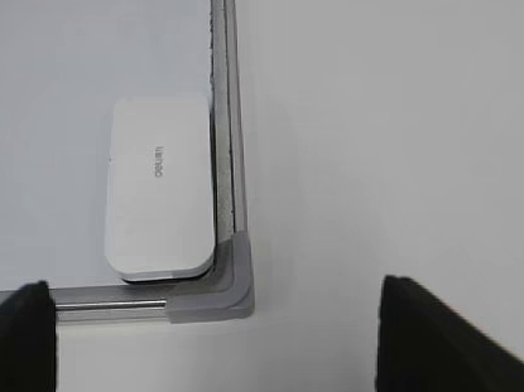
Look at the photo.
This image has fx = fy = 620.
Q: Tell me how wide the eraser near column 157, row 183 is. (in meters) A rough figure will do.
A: The eraser near column 157, row 183: about 0.06 m.
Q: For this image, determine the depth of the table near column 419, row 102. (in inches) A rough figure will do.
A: The table near column 419, row 102 sits about 17 in away.
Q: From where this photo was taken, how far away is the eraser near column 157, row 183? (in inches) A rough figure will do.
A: The depth is 14 in.
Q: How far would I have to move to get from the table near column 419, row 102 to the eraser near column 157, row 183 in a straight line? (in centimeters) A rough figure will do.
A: Roughly 19 cm in a straight line.
